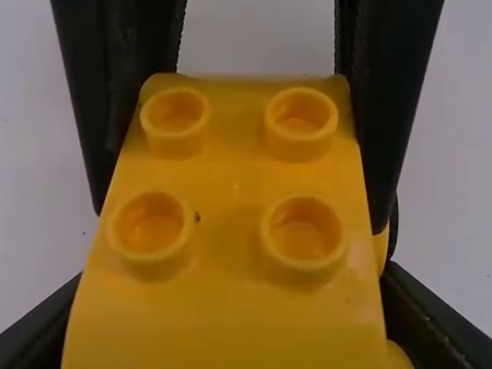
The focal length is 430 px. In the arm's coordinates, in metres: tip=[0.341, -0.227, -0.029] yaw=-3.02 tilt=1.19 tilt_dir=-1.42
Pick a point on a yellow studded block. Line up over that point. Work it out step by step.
Yellow studded block: at (238, 333)
Spot straight below the gripper: (239, 289)
Offset right in the picture ≈ 0.003 m
Offset up in the picture ≈ -0.020 m
Picture right, in the arm's axes = (cos(yaw), sin(yaw)) = (cos(-3.02), sin(-3.02)) = (-0.993, -0.121)
Picture up, in the arm's axes = (-sin(yaw), cos(yaw)) = (0.121, -0.993)
Move = offset right * picture right + offset up * picture up = 0.003 * (-0.993, -0.121) + (-0.020) * (0.121, -0.993) = (-0.005, 0.019) m
Target = tip + move = (0.341, -0.227) + (-0.005, 0.019) = (0.336, -0.208) m
Distance to move = sqrt((-0.005)^2 + 0.019^2) = 0.01965 m
Lined up to begin with (within 0.02 m)? 0.01965 < 0.02, so yes
